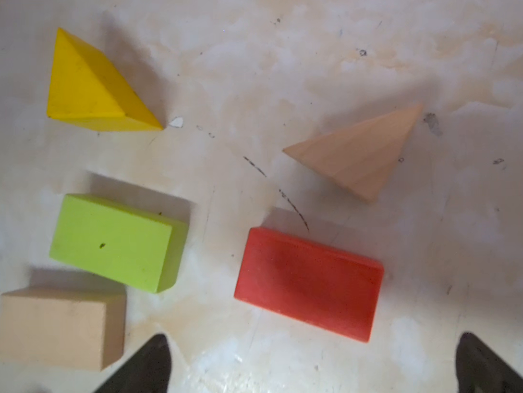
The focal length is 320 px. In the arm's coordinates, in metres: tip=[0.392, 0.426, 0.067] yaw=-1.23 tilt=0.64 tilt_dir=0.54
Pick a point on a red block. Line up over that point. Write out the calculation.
Red block: at (320, 284)
Where the gripper would land: (323, 320)
Error right in the picture ≈ -0.001 m
Error up in the picture ≈ 0.014 m
Picture right, in the arm's axes = (cos(yaw), sin(yaw)) = (cos(-1.23), sin(-1.23)) = (0.334, -0.942)
Picture up, in the arm's axes = (-sin(yaw), cos(yaw)) = (0.942, 0.334)
Move = error right × picture right + error up × picture up = -0.001 × (0.334, -0.942) + 0.014 × (0.942, 0.334) = (0.013, 0.006) m
Goal = tip + move = (0.392, 0.426) + (0.013, 0.006) = (0.405, 0.432) m
Distance to move = √(0.013² + 0.006²) = 0.014 m
Already lined up (within 0.02 m)? 0.014 < 0.02, so yes
